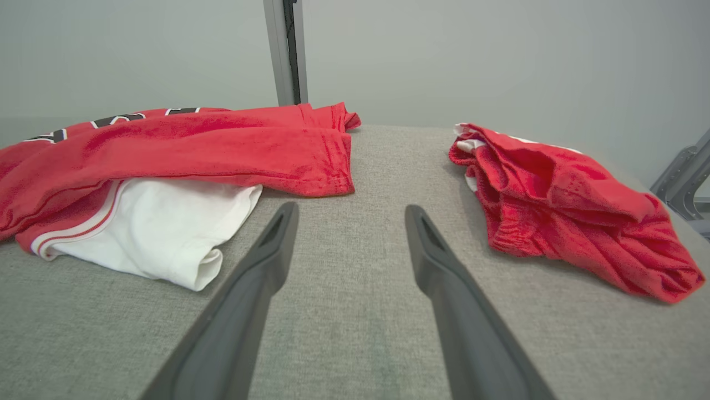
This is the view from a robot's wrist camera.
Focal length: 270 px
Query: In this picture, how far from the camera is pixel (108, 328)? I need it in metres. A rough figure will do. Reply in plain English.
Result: It's about 0.14m away.
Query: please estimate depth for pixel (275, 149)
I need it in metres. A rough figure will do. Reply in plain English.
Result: Roughly 0.23m from the viewpoint.
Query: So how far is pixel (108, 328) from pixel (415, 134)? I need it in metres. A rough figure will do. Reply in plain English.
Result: Looks like 0.33m.
